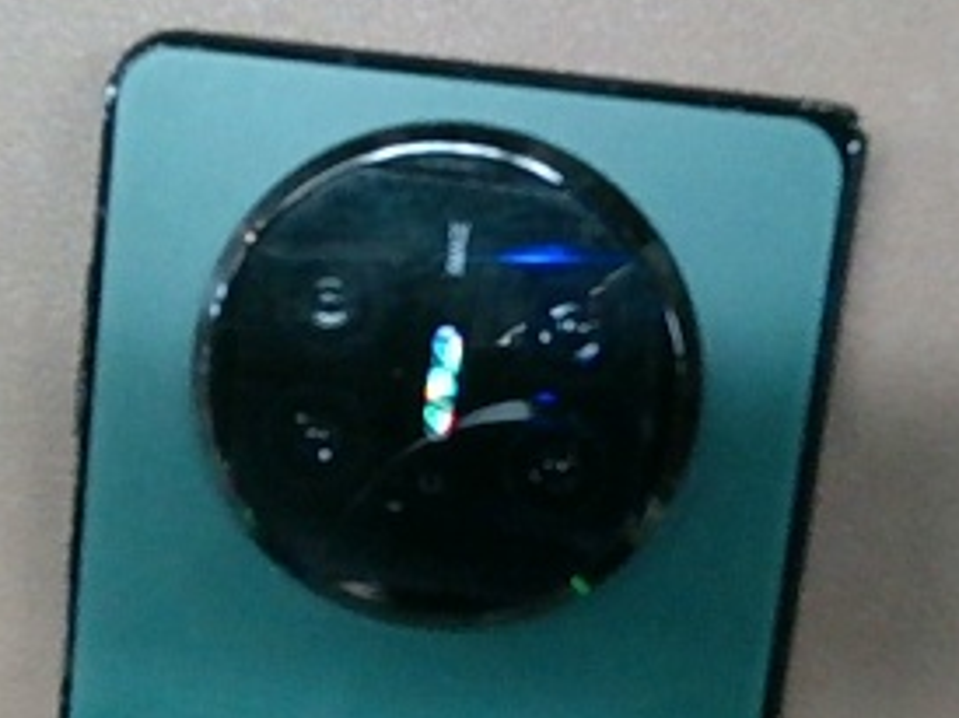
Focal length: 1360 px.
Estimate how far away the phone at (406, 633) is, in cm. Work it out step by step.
Physical size: about 7.1 cm
Endpoints: (75, 602), (779, 669)
Size in the image = sqrt((779 - 75)^2 + (669 - 602)^2) = 707 px
Depth = focal length * physical size / size in the image = 1360 * 7.1 / 707 = 13.7 cm
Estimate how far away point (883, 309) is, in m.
0.14
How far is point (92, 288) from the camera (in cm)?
13.3
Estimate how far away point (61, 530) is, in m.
0.14
